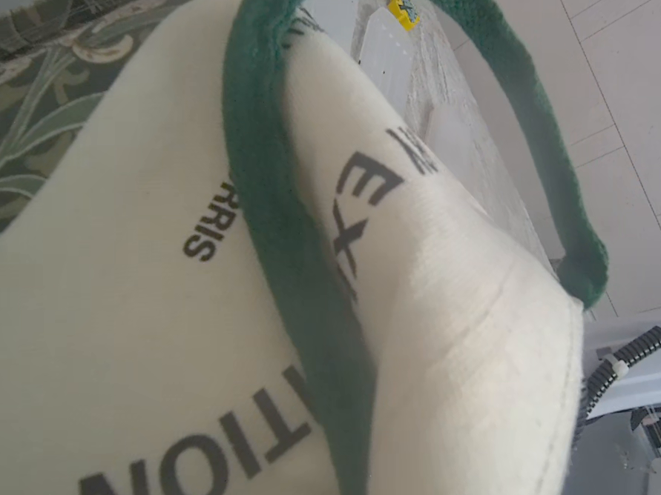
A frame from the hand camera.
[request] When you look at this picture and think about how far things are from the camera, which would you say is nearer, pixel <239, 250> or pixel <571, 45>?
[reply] pixel <239, 250>
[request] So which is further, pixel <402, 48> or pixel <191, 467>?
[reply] pixel <402, 48>
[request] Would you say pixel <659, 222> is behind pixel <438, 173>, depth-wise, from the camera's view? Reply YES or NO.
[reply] YES.
